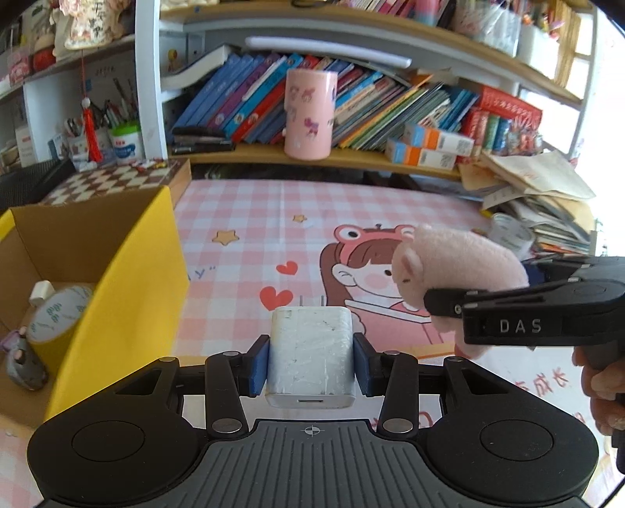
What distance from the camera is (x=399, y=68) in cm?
47.3

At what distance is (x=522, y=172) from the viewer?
0.425 meters

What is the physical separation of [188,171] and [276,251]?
26.1 centimetres

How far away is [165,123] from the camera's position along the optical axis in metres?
0.455

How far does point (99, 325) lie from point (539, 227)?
1.925 feet

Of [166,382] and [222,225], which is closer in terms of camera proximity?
[166,382]

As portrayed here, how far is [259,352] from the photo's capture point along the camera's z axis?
0.376 feet

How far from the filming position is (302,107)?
1.413 feet

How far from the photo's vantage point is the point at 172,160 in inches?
17.70

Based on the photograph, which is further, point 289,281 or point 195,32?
point 195,32

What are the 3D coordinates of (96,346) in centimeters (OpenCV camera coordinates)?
(-11.3, 4.0, 11.7)

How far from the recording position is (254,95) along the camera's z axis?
478 mm

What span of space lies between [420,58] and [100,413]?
758 mm

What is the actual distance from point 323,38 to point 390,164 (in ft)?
1.052

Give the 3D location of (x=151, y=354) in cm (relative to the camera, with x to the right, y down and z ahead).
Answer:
(-12.2, 6.4, 18.8)

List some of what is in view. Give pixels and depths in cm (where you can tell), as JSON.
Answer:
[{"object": "white charger", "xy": [311, 354], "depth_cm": 12.9}, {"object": "pink mat", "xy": [250, 234], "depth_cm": 37.5}, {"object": "tape roll", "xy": [55, 317]}, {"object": "yellow cardboard box", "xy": [129, 273], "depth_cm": 16.1}]

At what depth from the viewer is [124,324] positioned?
0.492ft

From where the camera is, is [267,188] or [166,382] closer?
[166,382]
